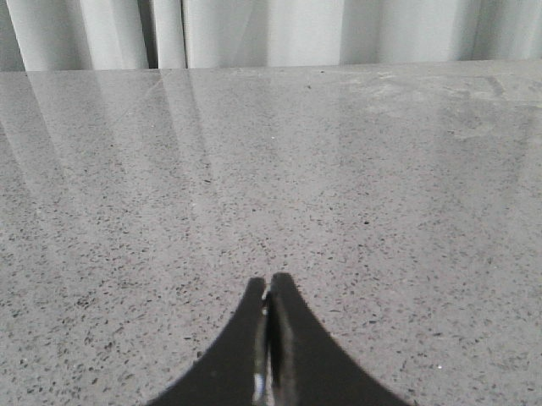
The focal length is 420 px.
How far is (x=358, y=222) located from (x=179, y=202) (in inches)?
4.91

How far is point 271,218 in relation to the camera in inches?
10.77

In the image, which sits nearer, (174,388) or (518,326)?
(174,388)

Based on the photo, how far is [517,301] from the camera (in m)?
0.203

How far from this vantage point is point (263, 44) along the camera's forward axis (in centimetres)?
62.6

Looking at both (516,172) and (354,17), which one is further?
(354,17)

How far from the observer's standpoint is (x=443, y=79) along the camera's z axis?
0.536m

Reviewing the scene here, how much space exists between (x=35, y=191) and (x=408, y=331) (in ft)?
0.912

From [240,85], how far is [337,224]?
1.103 feet

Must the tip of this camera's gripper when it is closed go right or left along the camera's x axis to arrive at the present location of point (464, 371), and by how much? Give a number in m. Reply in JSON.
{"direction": "right", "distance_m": 0.077}

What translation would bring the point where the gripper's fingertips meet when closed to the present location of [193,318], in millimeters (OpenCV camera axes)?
(-39, 28, 85)

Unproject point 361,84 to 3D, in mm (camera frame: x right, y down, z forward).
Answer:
(118, -139, 532)

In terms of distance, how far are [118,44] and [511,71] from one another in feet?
1.807

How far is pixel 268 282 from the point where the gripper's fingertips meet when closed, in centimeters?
10.6

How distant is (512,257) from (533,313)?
42 millimetres

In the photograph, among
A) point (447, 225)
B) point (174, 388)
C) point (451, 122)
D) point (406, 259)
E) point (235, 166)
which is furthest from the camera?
point (451, 122)

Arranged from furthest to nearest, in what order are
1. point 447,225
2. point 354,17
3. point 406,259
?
1. point 354,17
2. point 447,225
3. point 406,259

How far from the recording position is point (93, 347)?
0.623ft

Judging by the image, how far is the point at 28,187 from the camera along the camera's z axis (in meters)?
0.324

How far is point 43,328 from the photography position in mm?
201

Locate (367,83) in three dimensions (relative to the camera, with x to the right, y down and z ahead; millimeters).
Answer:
(126, -141, 534)

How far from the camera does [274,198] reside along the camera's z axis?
29.6 centimetres

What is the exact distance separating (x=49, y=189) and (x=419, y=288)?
0.890ft

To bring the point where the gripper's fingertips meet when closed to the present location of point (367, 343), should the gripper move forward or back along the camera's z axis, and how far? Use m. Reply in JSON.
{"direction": "forward", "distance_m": 0.069}

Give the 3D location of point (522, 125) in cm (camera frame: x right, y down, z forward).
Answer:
(23.7, -6.3, 39.3)

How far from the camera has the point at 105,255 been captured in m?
0.247
